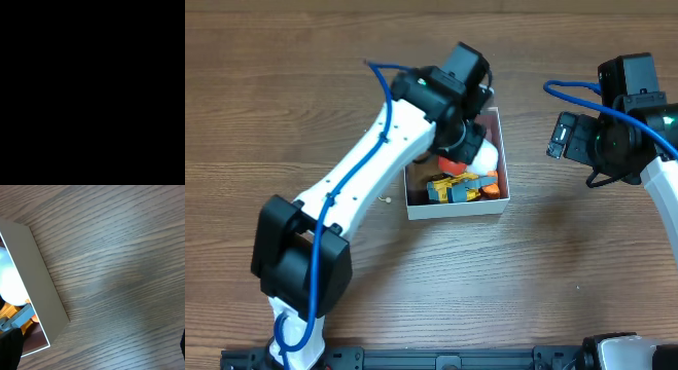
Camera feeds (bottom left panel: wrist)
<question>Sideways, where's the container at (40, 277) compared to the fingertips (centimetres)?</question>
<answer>Looks like 10 centimetres left.</answer>
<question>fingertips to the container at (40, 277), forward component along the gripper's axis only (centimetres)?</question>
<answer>About 17 centimetres along the axis.</answer>
